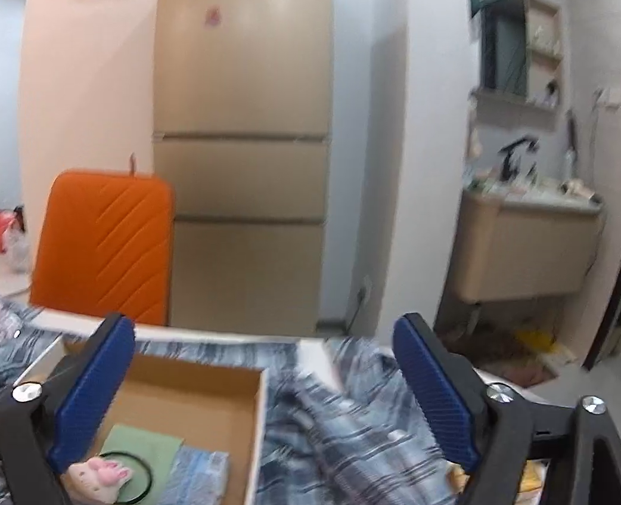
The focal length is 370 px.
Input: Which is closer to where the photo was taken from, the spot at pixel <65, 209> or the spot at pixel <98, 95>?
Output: The spot at pixel <65, 209>
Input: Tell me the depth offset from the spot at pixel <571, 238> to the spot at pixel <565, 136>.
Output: About 28.5 centimeters
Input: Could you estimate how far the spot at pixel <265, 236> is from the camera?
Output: About 108.9 centimeters
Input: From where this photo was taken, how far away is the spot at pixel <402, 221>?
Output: About 119.8 centimeters
